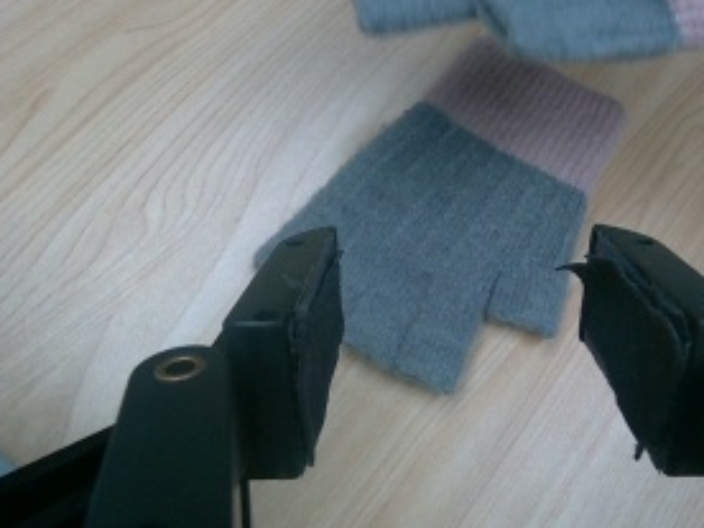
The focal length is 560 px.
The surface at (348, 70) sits 10.4 in from the camera.
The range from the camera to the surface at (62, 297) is 8.8 in.
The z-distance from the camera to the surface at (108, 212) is 9.3 in.
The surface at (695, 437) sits 2.9 in from the camera.
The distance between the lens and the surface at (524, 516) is 7.5 in.
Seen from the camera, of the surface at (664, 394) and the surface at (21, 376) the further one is the surface at (21, 376).
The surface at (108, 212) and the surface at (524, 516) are 7.8 in apart.
